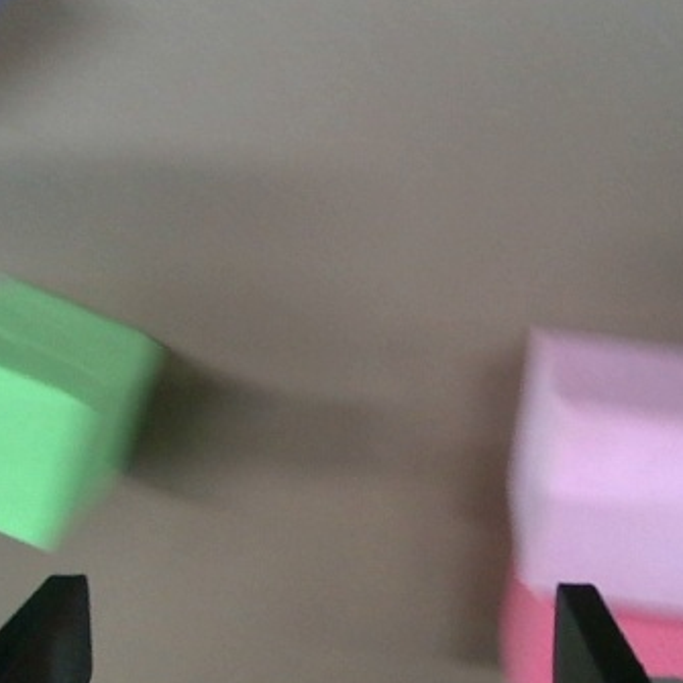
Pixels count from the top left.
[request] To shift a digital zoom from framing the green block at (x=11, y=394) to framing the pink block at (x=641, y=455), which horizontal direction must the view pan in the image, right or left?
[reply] right
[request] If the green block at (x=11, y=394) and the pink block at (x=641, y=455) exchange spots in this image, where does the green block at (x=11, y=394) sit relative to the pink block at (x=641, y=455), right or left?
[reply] right
